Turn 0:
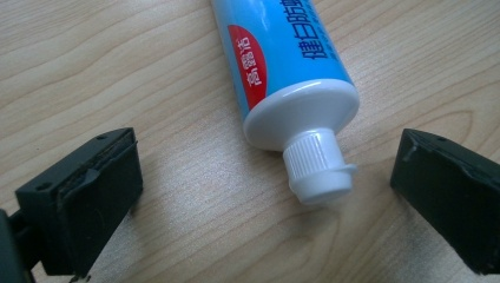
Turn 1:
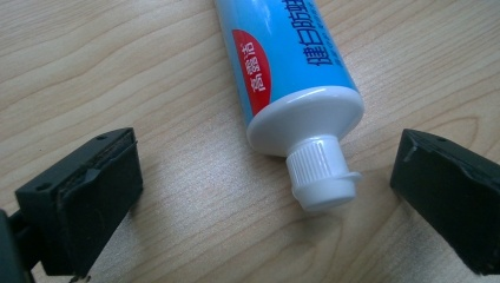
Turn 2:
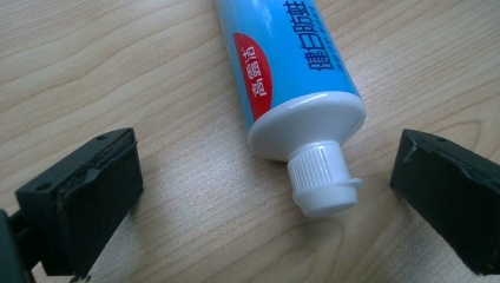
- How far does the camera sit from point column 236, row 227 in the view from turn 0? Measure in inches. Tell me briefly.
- Estimated at 3.5 in.
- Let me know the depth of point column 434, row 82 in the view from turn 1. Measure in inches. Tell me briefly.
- Roughly 4.6 in.
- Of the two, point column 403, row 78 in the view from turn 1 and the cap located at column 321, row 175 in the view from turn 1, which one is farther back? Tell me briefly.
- Probably point column 403, row 78 in the view from turn 1.
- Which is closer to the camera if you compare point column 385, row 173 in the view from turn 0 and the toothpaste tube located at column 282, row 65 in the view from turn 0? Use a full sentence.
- The toothpaste tube located at column 282, row 65 in the view from turn 0 is nearer.
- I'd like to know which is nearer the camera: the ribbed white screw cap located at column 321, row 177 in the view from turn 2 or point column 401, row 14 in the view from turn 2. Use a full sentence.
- It looks like the ribbed white screw cap located at column 321, row 177 in the view from turn 2 is nearer.
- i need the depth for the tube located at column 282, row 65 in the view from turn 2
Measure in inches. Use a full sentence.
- The camera is 2.9 in from the tube located at column 282, row 65 in the view from turn 2.
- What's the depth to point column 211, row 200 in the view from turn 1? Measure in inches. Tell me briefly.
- 3.7 in.
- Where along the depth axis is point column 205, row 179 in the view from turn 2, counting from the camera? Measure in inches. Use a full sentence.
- Point column 205, row 179 in the view from turn 2 sits about 3.8 in away.
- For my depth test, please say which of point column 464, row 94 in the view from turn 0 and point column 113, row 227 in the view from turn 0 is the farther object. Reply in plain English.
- Point column 464, row 94 in the view from turn 0, I'd say.
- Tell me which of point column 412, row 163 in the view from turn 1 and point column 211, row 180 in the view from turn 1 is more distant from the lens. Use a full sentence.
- Point column 211, row 180 in the view from turn 1, it's more distant.
